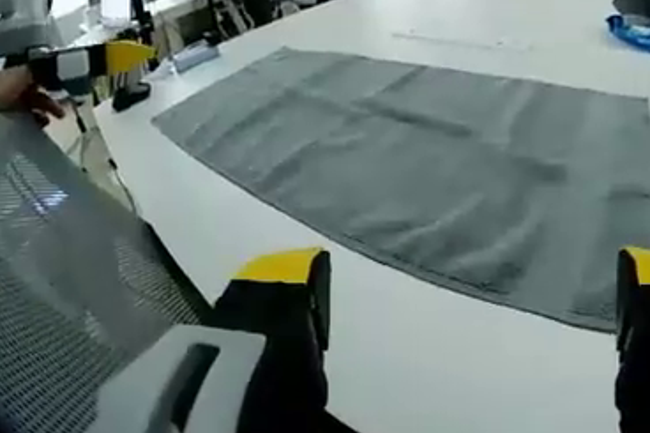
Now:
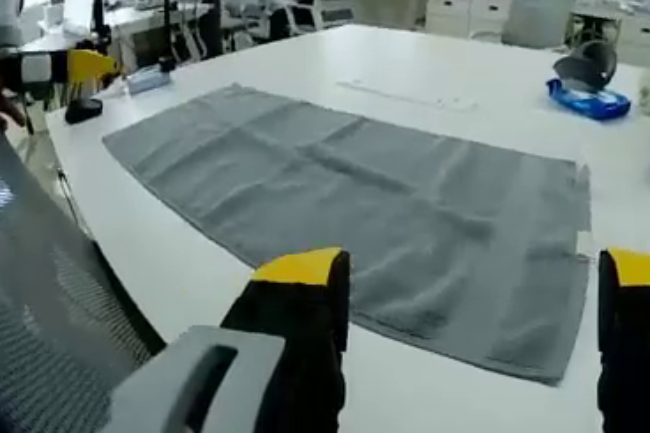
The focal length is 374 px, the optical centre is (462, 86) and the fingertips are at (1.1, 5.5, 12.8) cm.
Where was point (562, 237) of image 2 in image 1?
[640, 178]
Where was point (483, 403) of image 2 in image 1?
[557, 361]
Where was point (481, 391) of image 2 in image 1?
[557, 347]
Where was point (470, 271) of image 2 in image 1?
[546, 217]
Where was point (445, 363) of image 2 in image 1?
[522, 318]
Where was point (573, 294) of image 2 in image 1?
out of view
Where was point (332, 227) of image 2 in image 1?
[396, 179]
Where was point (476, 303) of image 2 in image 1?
[553, 251]
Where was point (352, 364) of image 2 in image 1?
[417, 325]
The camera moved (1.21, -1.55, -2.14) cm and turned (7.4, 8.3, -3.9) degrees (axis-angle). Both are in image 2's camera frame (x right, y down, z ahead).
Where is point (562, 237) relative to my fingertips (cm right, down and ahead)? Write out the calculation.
Same point in image 1: (640, 178)
Lens distortion: too large to triangulate
Estimated depth ≈ 34.8 cm
Right of the camera ≈ 10.2 cm
Down from the camera ≈ 15.3 cm
Offset = (right, down, depth) - fingertips = (10.2, 15.3, 34.8) - (1.1, 5.5, 12.8) = (9.1, 9.8, 22.0) cm
Between the fingers? no
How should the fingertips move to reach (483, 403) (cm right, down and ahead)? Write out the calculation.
Same point in image 1: (557, 361)
Lens distortion: too large to triangulate
Estimated depth ≈ 17.6 cm
Right of the camera ≈ 1.3 cm
Down from the camera ≈ 20.5 cm
Offset = (right, down, depth) - fingertips = (1.3, 20.5, 17.6) - (1.1, 5.5, 12.8) = (0.2, 15.0, 4.8) cm
Between the fingers? no
